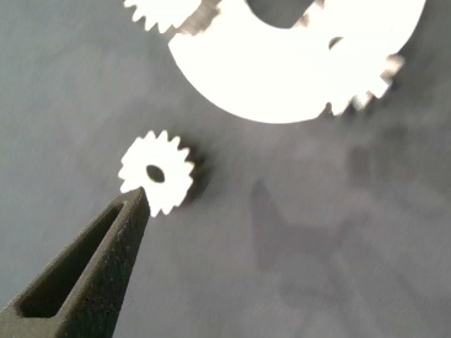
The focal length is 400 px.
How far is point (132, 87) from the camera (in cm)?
24.1
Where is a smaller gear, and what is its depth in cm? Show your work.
Pixel: (156, 170)
Opposite edges: (129, 148), (186, 193)
Apparent size = sqrt((186 - 129)**2 + (193 - 148)**2) = 73 px
Physical size ~ 4.0 cm
Depth = focal length * physical size / apparent size = 400 * 4.0 / 73 = 21.9 cm
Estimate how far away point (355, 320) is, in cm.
23.3
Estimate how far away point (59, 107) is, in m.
0.255
